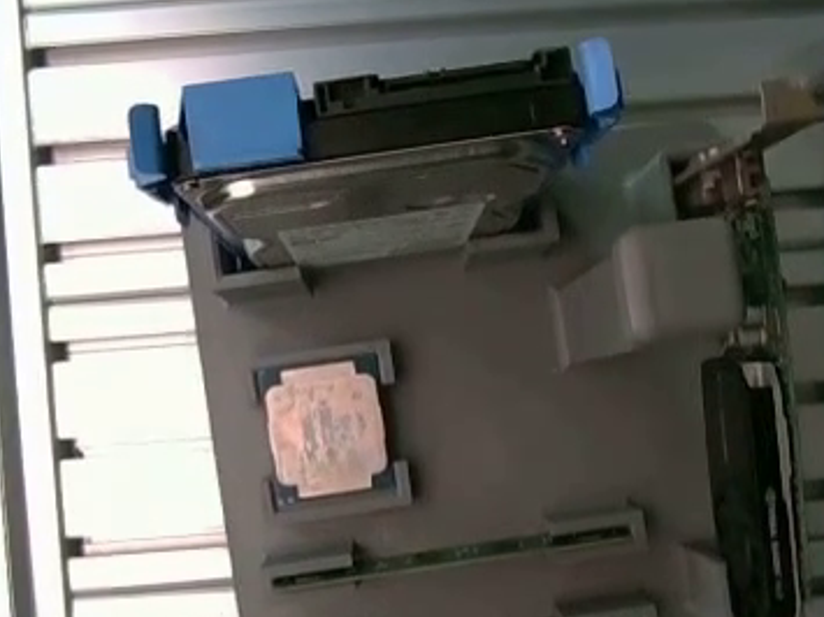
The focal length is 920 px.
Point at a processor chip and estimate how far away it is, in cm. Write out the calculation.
Pixel: (323, 414)
Endpoints: (317, 364), (335, 495)
Span in the image = sqrt((335 - 317)^2 + (495 - 364)^2) = 132 px
Real span ≈ 5.0 cm
Distance = focal length * real span / span in the image = 920 * 5.0 / 132 = 34.8 cm
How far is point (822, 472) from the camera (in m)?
0.37
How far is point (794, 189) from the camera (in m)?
0.37
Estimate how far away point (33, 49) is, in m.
0.37
